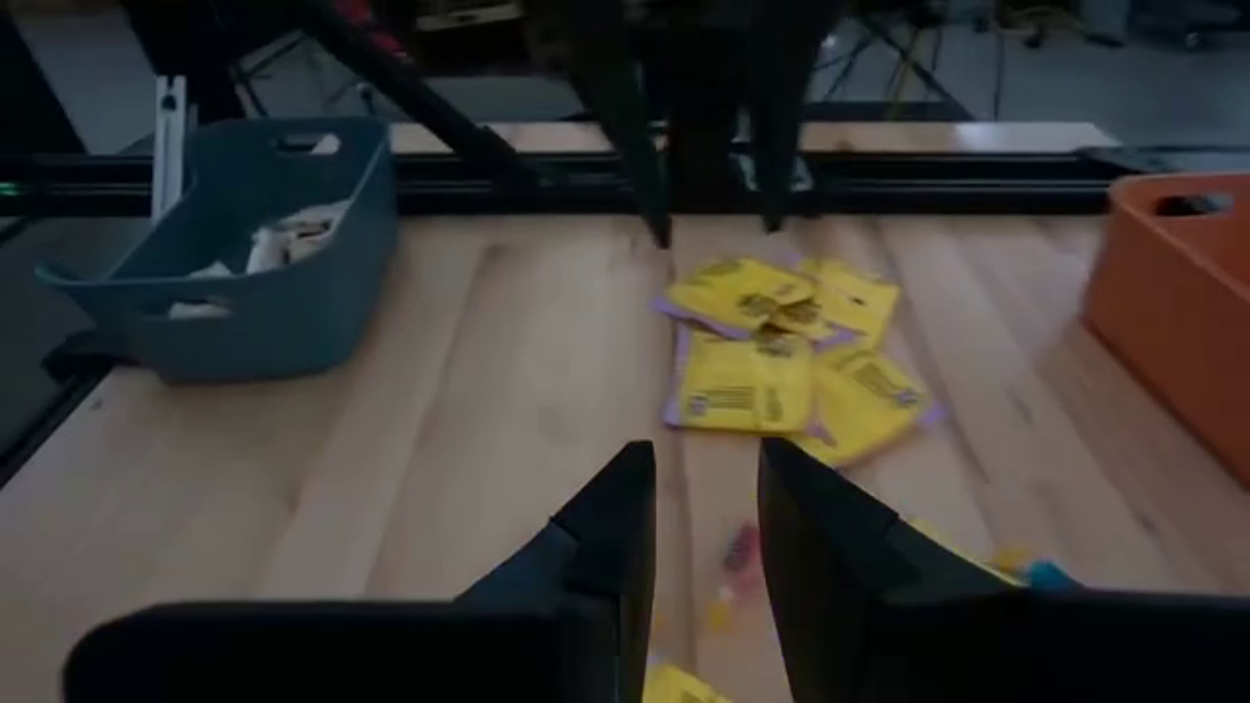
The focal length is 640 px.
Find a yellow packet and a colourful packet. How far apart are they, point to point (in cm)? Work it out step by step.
Yellow packet: pixel (745, 377), depth ~ 34.2 cm
Colourful packet: pixel (870, 401), depth ~ 33.1 cm
Gap across the image ~ 6.5 cm
Depth gap = 34.2 - 33.1 = 1.1 cm
Distance = sqrt(gap across the image**2 + depth gap**2) = sqrt(6.5**2 + 1.1**2) = 6.6 cm
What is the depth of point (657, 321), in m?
0.40
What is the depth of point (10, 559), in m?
0.28
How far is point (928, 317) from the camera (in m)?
0.40
